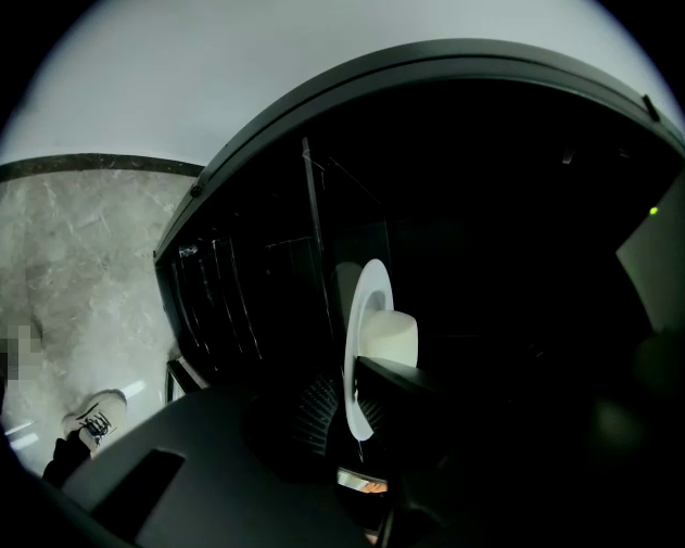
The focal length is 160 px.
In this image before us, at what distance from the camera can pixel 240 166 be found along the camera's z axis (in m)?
0.087

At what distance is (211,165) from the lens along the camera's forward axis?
0.101m

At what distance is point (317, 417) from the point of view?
74 mm

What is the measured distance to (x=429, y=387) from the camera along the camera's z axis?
53 mm

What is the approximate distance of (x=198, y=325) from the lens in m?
0.348

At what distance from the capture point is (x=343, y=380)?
0.310 feet

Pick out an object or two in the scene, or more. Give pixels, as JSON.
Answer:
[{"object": "plate", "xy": [364, 323]}]

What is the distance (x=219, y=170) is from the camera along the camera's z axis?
0.096m
